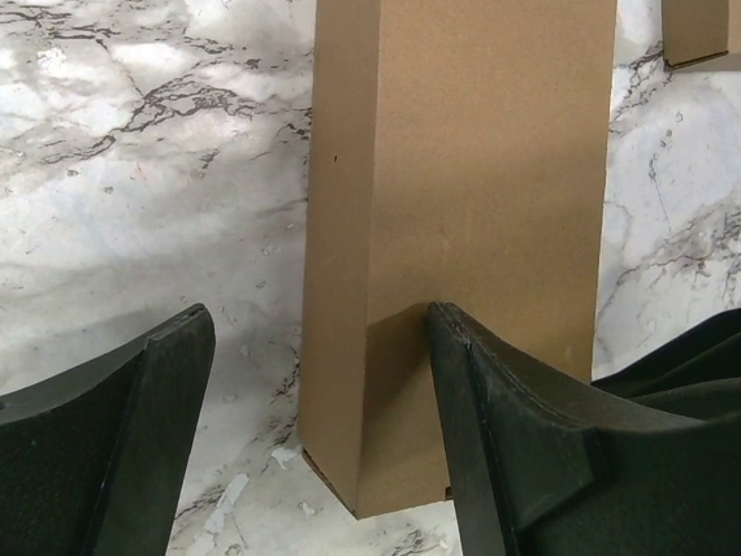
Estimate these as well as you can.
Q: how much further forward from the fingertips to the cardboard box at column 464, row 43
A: 61 millimetres
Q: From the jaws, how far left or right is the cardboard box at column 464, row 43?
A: 43 millimetres right
